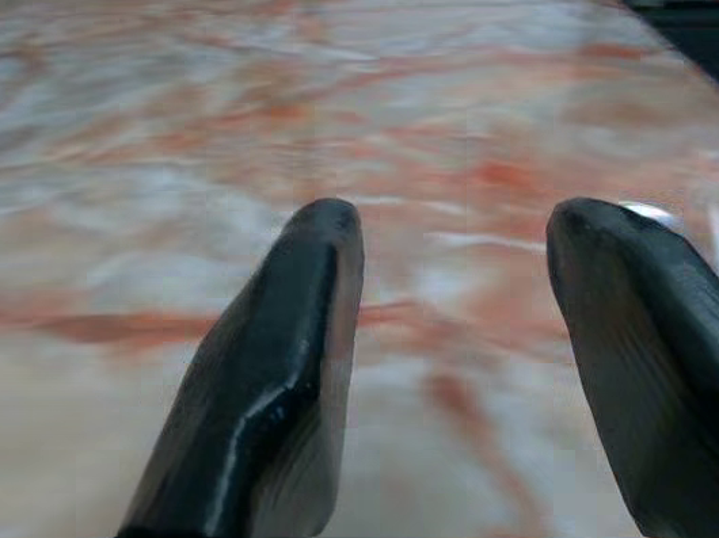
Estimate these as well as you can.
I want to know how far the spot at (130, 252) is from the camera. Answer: 25.3 cm
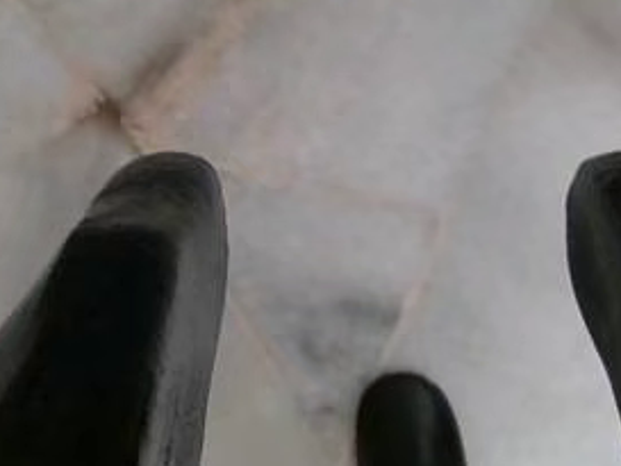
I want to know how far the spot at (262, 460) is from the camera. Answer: 65.4 cm
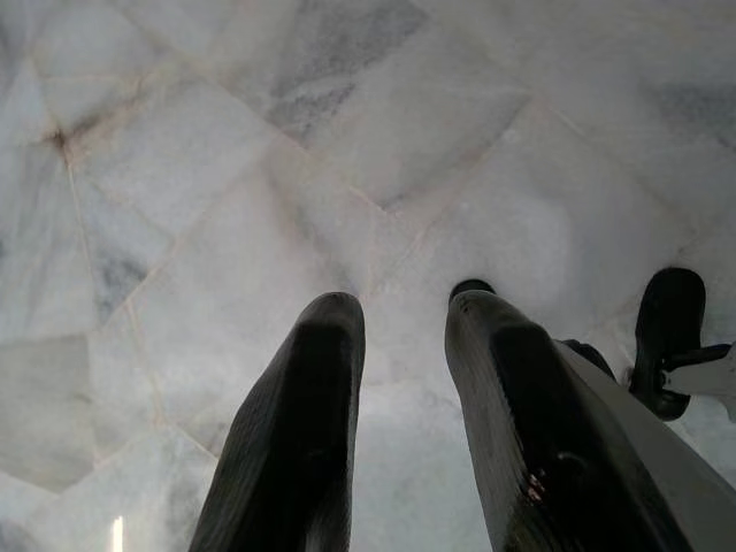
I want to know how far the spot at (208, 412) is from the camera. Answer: 71.8 cm
